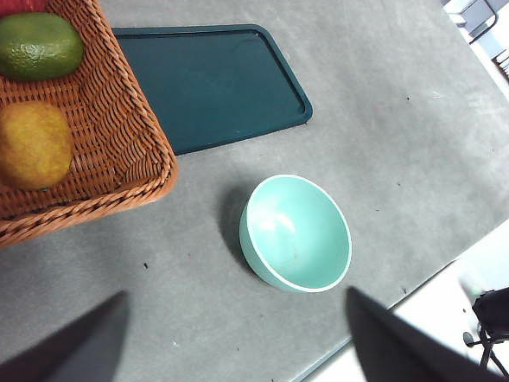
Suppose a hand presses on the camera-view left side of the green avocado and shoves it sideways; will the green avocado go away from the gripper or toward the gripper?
Toward the gripper.
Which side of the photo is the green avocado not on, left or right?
Right.
